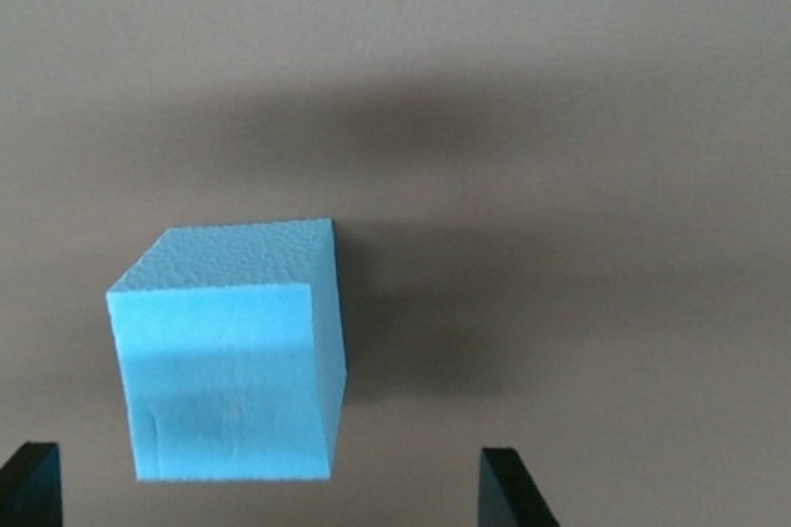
[request] In the photo, does the blue block at (224, 313) appear to the left of the hand? (yes/no)
[reply] yes
[request] How much further along its pointing direction must the tool tip go to reach the level of the blue block at (224, 313)? I need it in mm.
[reply] 24
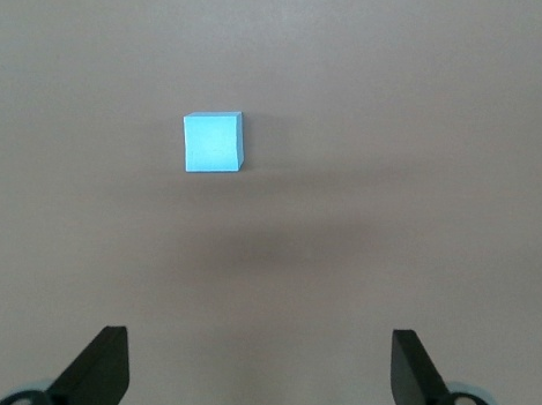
[request] In the photo, does the light blue block at (213, 134) appear to the left of the hand? (yes/no)
[reply] yes
[request] How much further along its pointing direction must the tool tip go to reach the level of the light blue block at (213, 134)? I need it in mm.
[reply] 326
